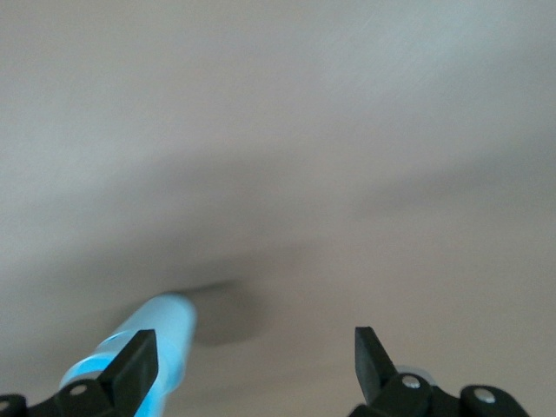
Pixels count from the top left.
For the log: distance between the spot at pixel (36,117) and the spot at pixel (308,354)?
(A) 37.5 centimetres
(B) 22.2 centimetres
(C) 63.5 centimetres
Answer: A
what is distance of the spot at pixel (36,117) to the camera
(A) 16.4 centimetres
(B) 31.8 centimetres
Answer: B
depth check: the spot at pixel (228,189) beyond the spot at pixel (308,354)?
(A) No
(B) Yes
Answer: A
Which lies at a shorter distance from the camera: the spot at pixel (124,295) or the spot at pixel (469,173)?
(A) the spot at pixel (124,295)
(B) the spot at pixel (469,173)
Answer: B
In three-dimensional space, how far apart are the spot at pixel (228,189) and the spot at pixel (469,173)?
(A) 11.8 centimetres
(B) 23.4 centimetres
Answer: B
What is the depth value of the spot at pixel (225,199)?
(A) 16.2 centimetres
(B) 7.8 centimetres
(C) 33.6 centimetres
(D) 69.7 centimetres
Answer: C
